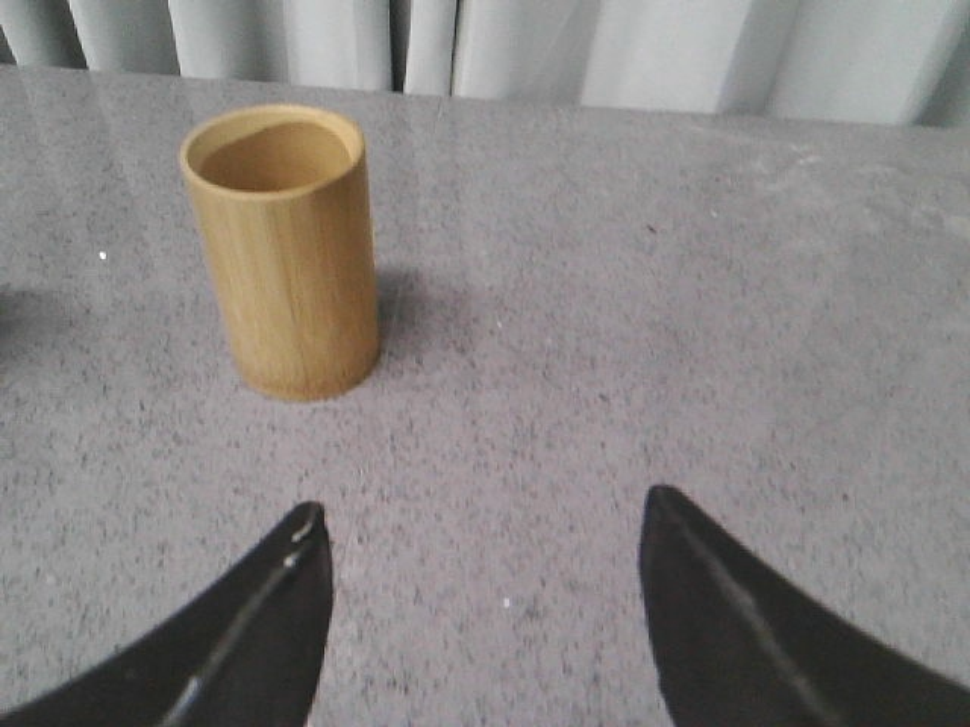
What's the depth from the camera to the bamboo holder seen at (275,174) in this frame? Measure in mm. 377 mm or so.
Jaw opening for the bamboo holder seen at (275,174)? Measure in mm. I'd say 75 mm.
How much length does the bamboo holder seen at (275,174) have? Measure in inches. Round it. Around 6 in long.
